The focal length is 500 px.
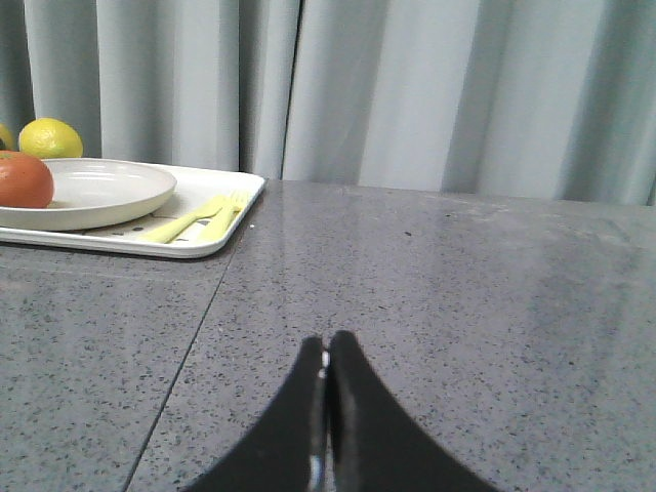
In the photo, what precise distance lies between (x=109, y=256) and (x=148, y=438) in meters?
0.220

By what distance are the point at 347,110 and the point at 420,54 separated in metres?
0.119

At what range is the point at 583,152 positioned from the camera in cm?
72.7

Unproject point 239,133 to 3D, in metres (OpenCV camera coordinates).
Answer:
(-0.120, -0.141, 0.710)

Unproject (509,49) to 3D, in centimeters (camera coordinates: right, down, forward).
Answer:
(24.6, -24.6, 67.8)

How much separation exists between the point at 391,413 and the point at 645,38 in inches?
30.25

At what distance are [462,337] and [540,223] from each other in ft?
1.060

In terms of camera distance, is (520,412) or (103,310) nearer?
(520,412)

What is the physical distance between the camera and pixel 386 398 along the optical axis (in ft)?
0.277

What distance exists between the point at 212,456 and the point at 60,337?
5.33 inches

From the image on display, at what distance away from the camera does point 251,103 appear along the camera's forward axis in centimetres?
69.7

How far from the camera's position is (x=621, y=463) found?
24.3 centimetres

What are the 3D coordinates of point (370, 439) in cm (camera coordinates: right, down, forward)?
(0.6, 2.9, 7.2)

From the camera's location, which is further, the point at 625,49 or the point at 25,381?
the point at 625,49

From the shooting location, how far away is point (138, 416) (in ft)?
0.806

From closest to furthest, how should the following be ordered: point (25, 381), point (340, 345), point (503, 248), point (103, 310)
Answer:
1. point (340, 345)
2. point (25, 381)
3. point (103, 310)
4. point (503, 248)

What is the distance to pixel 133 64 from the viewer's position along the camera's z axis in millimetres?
678

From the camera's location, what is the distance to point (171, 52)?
67.8cm

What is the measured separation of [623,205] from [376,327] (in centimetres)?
55.6

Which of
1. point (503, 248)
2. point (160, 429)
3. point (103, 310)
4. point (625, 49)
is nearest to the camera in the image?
point (160, 429)

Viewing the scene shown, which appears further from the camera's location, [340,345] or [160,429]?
[160,429]

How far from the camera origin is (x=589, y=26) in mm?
646

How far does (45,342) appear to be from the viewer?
0.967 ft
